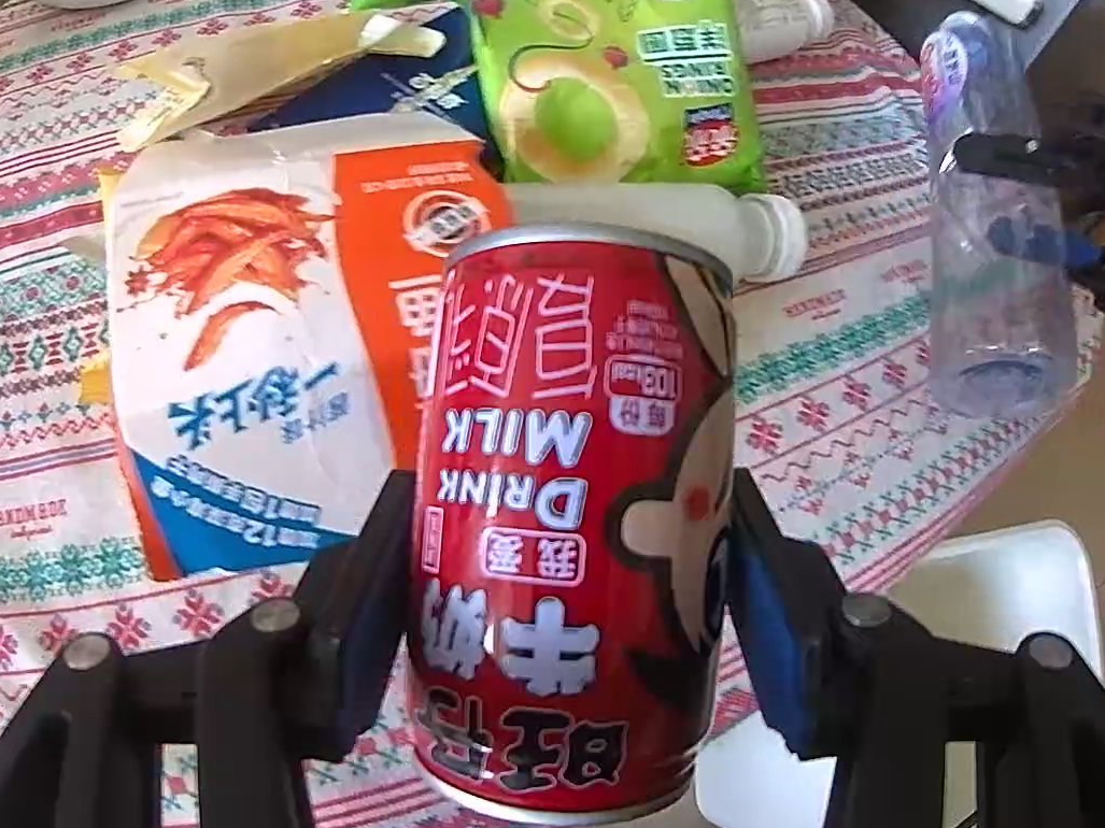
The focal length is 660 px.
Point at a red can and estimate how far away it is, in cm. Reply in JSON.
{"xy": [574, 466], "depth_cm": 8.3}
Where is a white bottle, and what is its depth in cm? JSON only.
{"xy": [759, 237], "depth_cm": 26.6}
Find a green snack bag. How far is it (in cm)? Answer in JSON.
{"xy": [604, 33], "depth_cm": 28.1}
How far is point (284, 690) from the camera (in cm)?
6.6
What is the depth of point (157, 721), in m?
0.06
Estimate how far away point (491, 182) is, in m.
0.20
